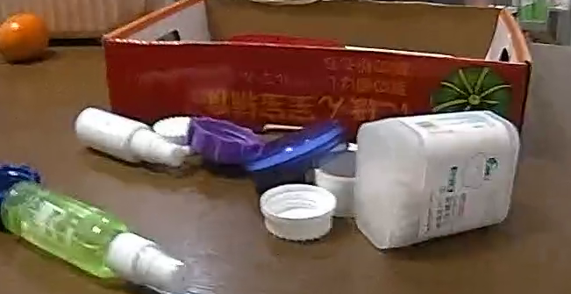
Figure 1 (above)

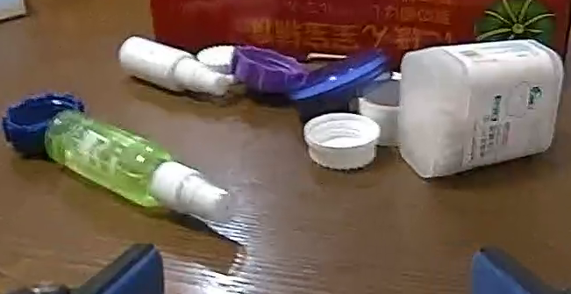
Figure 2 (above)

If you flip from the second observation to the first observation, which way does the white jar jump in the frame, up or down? down
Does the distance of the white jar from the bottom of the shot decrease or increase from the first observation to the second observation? increase
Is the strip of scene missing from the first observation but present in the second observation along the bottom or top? bottom
